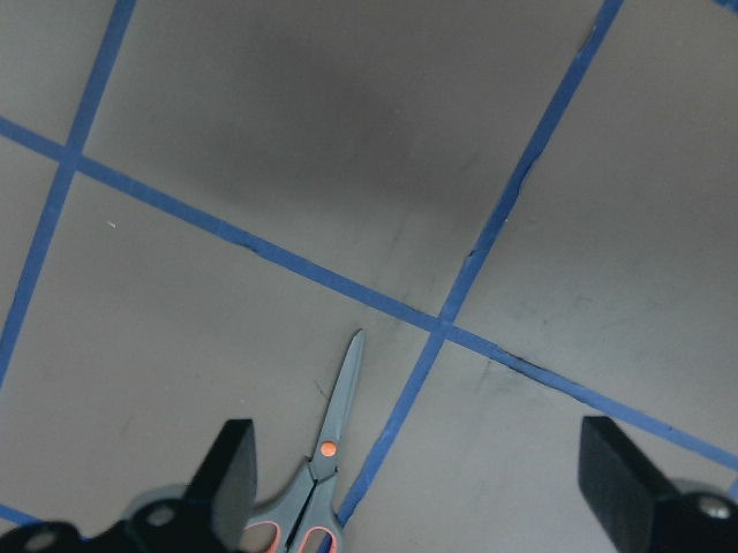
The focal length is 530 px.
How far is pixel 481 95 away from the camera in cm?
30.5

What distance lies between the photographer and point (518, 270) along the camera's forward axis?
0.33 m

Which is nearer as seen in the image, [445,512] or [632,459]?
[632,459]

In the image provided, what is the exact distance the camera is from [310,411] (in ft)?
1.10

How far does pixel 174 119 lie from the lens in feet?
1.00

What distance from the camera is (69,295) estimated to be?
32.6 centimetres

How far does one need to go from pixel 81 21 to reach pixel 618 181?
0.32 metres

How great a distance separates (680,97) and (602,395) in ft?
0.61

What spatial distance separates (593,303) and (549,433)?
9.0cm

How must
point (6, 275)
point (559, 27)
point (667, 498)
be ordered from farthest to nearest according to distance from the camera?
point (6, 275) → point (559, 27) → point (667, 498)

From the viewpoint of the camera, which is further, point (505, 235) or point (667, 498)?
point (505, 235)

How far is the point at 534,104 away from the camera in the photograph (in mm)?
308

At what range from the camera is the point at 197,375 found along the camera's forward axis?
0.33 meters

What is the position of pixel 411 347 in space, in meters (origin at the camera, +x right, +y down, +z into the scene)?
(0.023, 0.045, 0.334)

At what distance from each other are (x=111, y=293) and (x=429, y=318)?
0.20m

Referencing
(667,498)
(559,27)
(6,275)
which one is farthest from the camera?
(6,275)

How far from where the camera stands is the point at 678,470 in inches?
13.83

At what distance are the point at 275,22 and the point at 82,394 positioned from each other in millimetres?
255

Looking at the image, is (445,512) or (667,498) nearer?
(667,498)

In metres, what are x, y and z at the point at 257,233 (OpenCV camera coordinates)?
(-0.070, -0.025, 0.321)

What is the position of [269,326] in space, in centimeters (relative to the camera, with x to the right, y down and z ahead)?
(-6.4, 3.2, 32.7)

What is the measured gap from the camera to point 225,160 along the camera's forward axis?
0.31 meters

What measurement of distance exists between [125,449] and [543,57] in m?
0.35
